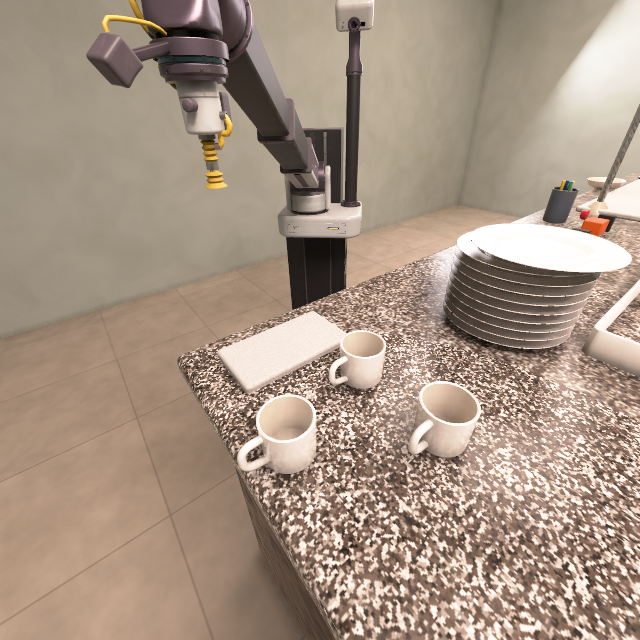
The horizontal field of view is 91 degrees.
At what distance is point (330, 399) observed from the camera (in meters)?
0.540

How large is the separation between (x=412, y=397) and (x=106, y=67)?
0.545 meters

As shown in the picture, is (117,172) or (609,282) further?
(117,172)

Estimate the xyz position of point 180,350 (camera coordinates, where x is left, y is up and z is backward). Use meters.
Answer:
(0.930, -0.203, -2.086)

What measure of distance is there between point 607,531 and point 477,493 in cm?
13.8

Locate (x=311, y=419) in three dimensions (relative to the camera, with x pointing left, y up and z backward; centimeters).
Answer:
(1.2, -14.0, -44.1)

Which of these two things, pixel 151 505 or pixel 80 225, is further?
pixel 80 225

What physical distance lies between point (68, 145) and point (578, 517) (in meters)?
2.914

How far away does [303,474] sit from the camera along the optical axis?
42.8 centimetres

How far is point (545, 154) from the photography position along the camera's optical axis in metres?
3.964

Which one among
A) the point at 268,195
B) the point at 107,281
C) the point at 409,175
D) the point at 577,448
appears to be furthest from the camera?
the point at 409,175

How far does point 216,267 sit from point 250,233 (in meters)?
0.473

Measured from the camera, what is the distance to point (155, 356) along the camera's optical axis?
204.0cm

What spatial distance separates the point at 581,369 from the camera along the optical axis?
586 millimetres

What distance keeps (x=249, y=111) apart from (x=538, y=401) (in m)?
0.694

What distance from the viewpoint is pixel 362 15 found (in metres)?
0.979

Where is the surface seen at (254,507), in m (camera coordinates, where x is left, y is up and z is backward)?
(0.167, -0.477, -0.796)

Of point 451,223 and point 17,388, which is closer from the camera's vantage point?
point 17,388

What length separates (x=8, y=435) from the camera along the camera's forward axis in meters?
1.552

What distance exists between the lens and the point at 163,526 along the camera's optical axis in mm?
1187

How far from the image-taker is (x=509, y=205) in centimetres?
449.5

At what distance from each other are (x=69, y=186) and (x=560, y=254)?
2.767m

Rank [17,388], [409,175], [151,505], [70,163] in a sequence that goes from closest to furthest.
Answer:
[151,505]
[17,388]
[70,163]
[409,175]
